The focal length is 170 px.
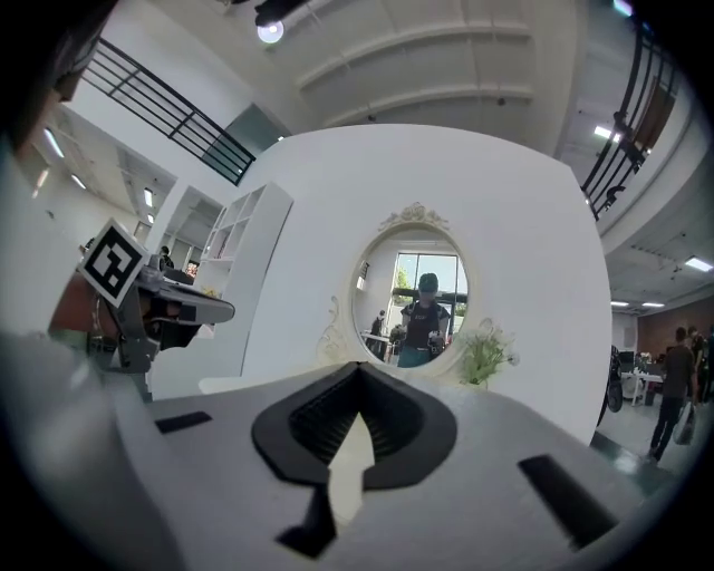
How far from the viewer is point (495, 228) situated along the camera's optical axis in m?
0.533

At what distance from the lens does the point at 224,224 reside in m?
1.285

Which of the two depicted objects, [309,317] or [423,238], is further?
[309,317]

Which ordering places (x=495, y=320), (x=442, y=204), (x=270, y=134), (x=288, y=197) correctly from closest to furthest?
(x=495, y=320), (x=442, y=204), (x=288, y=197), (x=270, y=134)

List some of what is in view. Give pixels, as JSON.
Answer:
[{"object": "mirror", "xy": [420, 296]}]

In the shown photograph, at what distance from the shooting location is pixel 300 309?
852 millimetres

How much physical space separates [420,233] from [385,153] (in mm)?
689

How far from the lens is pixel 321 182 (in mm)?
1147

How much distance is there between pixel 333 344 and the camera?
0.673 m

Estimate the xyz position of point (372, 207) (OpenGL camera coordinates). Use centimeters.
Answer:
(6.5, 38.0, -83.0)

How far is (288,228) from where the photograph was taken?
115.3 cm

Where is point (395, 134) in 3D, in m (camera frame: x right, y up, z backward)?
(0.262, 1.070, -0.978)

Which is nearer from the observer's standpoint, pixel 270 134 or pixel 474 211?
pixel 474 211

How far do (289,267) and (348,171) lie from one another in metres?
0.769

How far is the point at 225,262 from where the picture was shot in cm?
102.8

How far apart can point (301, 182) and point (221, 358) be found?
1491mm

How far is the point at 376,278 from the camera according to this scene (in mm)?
713

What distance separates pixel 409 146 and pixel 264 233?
1.139 m
